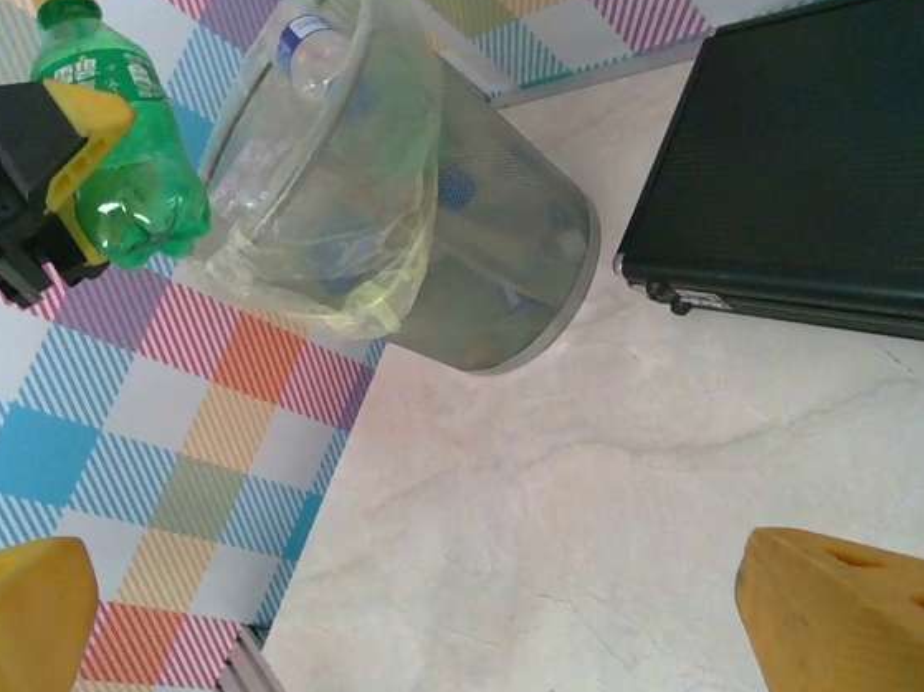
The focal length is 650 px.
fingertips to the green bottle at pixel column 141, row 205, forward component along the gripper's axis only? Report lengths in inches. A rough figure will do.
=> 9 in
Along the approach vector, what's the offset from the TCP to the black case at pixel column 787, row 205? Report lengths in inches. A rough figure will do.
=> 12 in
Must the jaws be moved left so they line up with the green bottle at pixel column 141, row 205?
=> yes
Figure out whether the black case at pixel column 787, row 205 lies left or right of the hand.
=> right
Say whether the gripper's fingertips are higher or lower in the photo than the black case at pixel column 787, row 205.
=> lower
